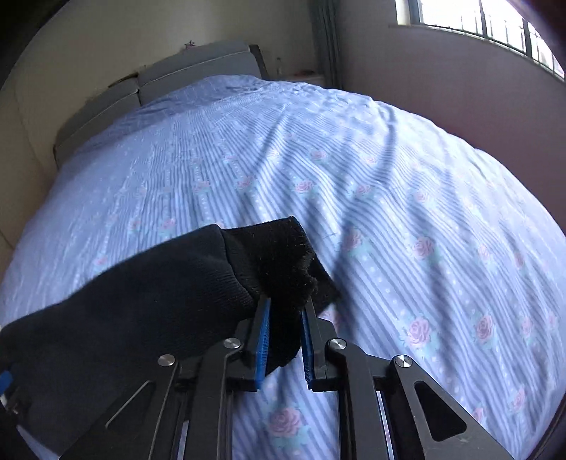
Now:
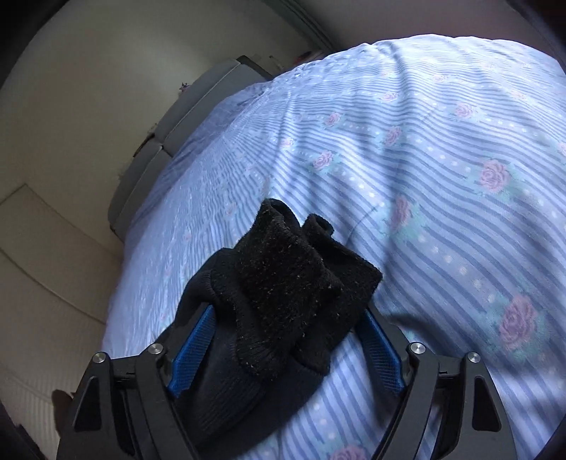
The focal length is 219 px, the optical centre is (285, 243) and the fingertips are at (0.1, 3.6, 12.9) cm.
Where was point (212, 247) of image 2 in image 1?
[173, 212]
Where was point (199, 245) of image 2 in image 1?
[157, 205]
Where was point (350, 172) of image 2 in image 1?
[323, 203]
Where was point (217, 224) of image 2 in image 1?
[182, 193]
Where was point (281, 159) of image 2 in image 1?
[265, 165]
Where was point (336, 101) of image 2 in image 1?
[327, 140]
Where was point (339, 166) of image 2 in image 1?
[315, 196]
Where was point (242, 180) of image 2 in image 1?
[219, 165]
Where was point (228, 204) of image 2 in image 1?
[199, 180]
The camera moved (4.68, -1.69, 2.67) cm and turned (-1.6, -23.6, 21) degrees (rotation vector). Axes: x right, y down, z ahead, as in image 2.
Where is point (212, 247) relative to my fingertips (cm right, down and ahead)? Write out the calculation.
Match in image 1: (173, 212)
Lens distortion: too large to triangulate
Depth ≈ 22.6 cm
Right of the camera ≈ -7.9 cm
Down from the camera ≈ 0.5 cm
From the fingertips = (right, down, depth) - fingertips = (-7.9, 0.5, 22.6) - (0.1, 3.6, 12.9) = (-8.0, -3.1, 9.7) cm
If I closed now, would that point be between the fingertips? no
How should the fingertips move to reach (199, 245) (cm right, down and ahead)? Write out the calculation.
Match in image 1: (157, 205)
Lens distortion: too large to triangulate
Depth ≈ 25.8 cm
Right of the camera ≈ -10.8 cm
Down from the camera ≈ 0.2 cm
From the fingertips = (right, down, depth) - fingertips = (-10.8, 0.2, 25.8) - (0.1, 3.6, 12.9) = (-10.9, -3.4, 12.9) cm
If I closed now, would that point be between the fingertips? no
